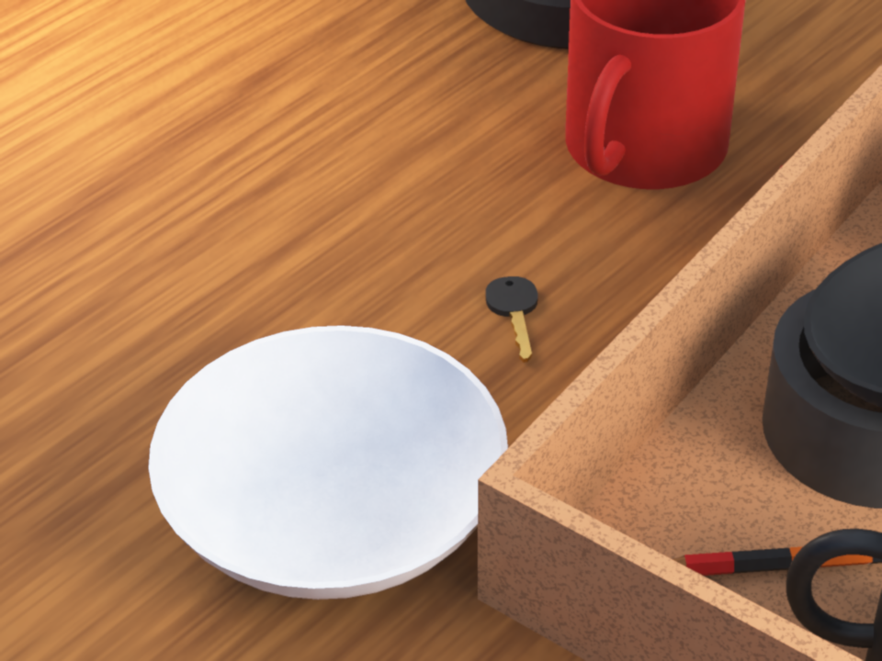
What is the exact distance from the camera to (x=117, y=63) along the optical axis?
1.090 metres

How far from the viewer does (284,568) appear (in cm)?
80.9

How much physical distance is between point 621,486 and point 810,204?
7.09 inches

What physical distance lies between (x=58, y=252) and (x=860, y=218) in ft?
1.352

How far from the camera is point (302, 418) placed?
86.5 cm

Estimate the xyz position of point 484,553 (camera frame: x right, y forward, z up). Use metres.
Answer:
(0.018, 0.778, -0.091)

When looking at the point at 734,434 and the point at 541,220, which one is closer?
the point at 734,434

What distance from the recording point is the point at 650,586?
28.36 inches

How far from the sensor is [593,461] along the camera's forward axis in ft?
2.689

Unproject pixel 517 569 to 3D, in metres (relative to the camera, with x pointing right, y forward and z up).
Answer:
(0.031, 0.770, -0.097)

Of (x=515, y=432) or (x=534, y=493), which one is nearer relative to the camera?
(x=534, y=493)

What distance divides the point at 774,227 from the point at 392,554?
0.791ft

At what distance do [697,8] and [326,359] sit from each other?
304 millimetres

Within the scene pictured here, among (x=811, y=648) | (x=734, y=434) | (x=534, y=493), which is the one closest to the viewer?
(x=811, y=648)

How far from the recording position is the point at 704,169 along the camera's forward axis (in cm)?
100.3

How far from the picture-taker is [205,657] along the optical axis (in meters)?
0.781

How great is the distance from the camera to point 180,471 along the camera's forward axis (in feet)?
2.695
